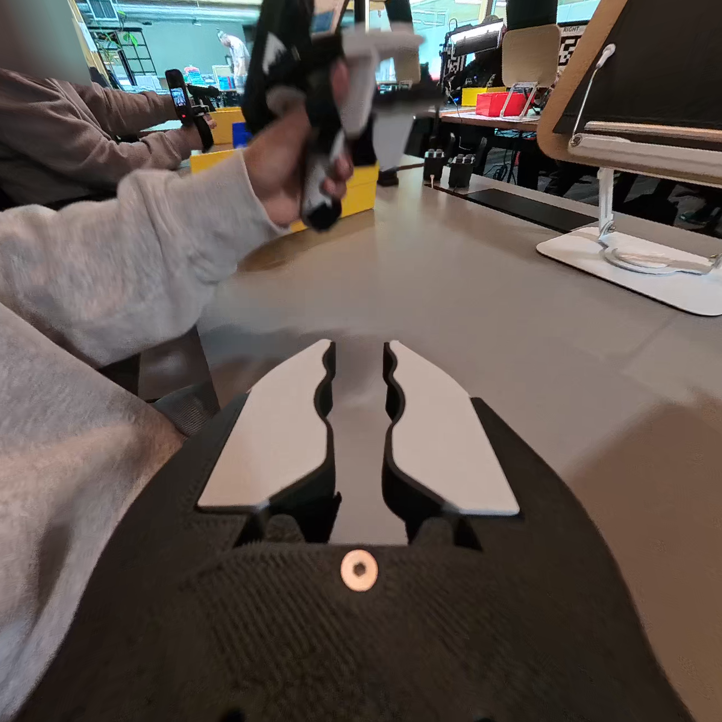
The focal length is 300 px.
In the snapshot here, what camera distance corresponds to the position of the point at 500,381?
0.890 feet

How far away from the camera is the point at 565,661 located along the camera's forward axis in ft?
0.14

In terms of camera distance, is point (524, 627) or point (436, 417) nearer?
point (524, 627)

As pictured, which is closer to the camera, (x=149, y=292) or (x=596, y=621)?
(x=596, y=621)

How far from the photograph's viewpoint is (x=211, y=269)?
0.28 meters

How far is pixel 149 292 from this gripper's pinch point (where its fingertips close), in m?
0.22

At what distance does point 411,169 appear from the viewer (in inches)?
34.29

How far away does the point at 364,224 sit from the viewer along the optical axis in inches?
22.32

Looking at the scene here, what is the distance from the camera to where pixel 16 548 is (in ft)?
0.45

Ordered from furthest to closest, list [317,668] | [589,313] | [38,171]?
[38,171]
[589,313]
[317,668]

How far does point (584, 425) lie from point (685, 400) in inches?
3.85

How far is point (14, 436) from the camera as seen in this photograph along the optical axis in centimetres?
16.9

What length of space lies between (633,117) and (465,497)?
18.40 inches

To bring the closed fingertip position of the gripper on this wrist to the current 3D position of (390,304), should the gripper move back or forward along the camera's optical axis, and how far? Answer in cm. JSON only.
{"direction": "forward", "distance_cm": 22.3}

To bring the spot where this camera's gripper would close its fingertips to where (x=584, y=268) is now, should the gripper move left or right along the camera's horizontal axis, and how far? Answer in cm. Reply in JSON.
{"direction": "right", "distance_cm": 30.3}

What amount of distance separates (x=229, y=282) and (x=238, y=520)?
0.41 meters

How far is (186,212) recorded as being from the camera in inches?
9.83

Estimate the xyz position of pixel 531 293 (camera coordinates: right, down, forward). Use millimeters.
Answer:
(213, -85, 378)

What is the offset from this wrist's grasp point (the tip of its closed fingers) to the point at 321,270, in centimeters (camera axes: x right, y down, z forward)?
(-5.7, -12.4, 29.1)

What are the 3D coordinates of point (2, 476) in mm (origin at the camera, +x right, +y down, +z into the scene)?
(-182, 58, 154)

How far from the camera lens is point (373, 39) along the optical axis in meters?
0.20

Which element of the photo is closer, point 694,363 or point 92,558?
point 92,558

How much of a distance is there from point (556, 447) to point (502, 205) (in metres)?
0.57

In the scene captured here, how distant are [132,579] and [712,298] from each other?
54.9 centimetres

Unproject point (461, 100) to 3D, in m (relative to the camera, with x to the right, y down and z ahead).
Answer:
(0.781, -2.030, 2.361)

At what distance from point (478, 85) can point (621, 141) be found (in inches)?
109.76

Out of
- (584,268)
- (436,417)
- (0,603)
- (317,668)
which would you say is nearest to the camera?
(317,668)
